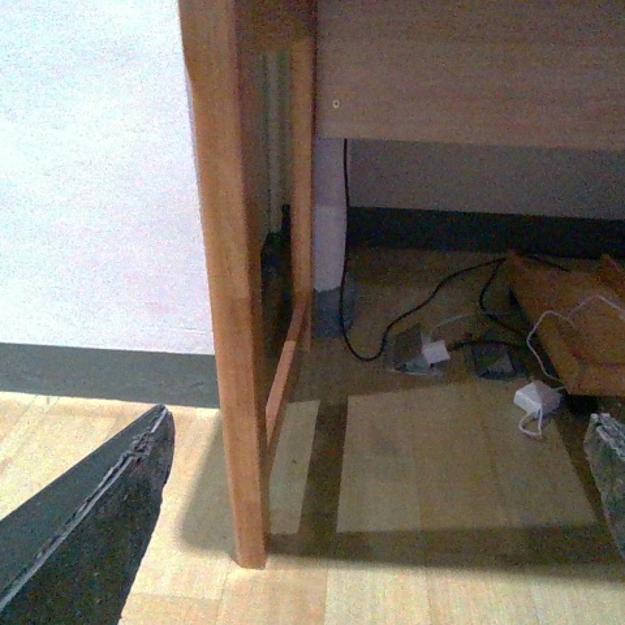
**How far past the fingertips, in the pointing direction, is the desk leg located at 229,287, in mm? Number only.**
307

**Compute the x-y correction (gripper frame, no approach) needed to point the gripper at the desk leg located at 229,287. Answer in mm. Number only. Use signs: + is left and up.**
[93, -121]

